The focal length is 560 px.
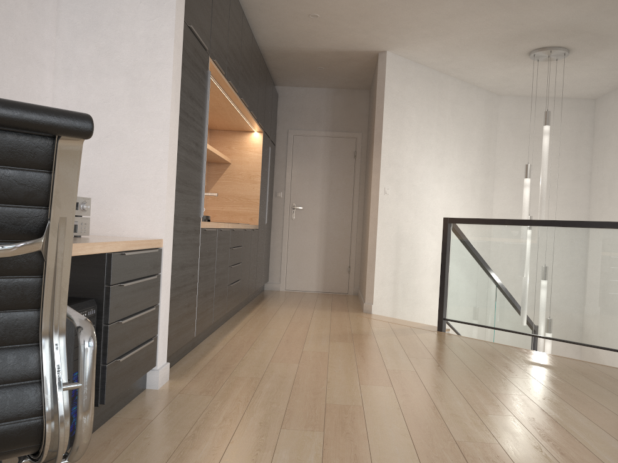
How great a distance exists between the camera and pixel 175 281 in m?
3.02

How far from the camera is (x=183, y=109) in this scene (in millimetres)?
2996

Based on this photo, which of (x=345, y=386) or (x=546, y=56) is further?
(x=546, y=56)

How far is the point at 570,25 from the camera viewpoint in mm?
4752

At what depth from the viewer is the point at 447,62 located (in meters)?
5.94

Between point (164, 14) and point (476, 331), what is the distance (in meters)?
3.97

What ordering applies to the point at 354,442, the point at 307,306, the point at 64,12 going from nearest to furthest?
the point at 354,442
the point at 64,12
the point at 307,306

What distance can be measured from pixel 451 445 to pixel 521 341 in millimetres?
4037

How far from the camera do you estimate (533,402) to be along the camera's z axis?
2.87 meters

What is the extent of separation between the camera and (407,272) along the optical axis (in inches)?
238

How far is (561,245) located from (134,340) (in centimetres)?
316

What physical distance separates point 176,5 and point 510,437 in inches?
100

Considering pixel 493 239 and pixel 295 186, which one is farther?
pixel 295 186

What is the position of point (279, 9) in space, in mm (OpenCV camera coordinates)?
(-251, -1898, 4745)

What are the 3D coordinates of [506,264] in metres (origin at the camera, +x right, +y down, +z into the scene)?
(1.59, 0.27, 4.44)

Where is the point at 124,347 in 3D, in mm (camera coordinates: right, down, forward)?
(-772, 487, 2332)

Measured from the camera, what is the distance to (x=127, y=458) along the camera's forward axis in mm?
1942

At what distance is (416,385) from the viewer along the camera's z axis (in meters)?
3.08

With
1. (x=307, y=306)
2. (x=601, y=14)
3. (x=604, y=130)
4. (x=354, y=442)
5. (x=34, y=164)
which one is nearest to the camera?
(x=34, y=164)

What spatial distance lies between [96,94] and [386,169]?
11.5ft

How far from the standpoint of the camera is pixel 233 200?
20.1ft

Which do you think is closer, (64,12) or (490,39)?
(64,12)

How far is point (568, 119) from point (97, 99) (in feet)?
20.5
